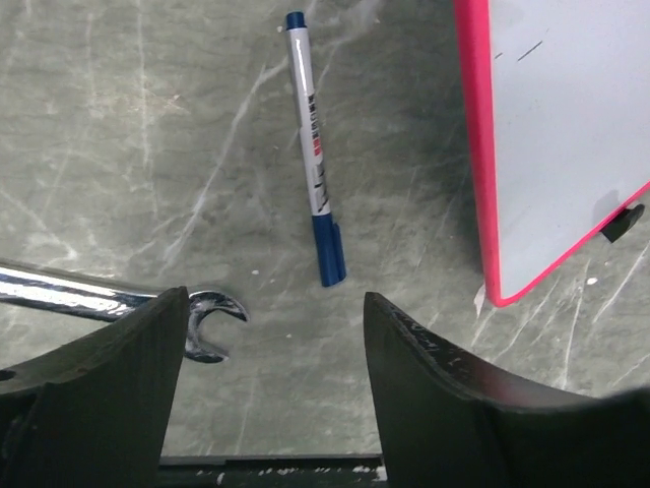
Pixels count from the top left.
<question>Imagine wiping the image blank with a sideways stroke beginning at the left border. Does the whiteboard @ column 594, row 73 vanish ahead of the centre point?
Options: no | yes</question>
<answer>no</answer>
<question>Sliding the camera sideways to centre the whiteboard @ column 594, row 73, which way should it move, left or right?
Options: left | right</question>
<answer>right</answer>
